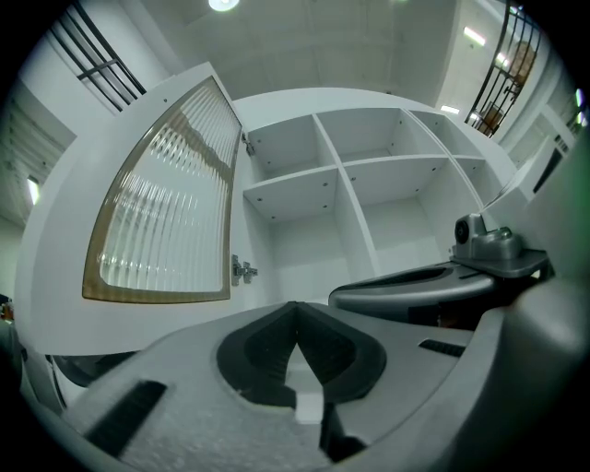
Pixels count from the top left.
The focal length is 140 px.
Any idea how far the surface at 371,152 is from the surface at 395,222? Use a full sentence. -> The Euclidean distance from the surface at 371,152 to the surface at 395,222 measures 0.401 meters.
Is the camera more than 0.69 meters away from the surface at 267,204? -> no
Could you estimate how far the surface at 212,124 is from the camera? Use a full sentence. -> Judging by eye, the surface at 212,124 is 0.247 meters from the camera.
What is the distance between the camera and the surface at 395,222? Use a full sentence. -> The surface at 395,222 sits 0.473 meters from the camera.
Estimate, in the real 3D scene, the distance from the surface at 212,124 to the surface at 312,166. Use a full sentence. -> Between the surface at 212,124 and the surface at 312,166, the distance is 0.481 meters.
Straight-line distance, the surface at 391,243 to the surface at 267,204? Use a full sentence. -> The estimated distance from the surface at 267,204 to the surface at 391,243 is 0.460 meters.
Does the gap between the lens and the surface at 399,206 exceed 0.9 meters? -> no
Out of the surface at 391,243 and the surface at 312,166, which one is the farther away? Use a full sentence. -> Between the surface at 312,166 and the surface at 391,243, the one that lies farther from the camera is the surface at 312,166.
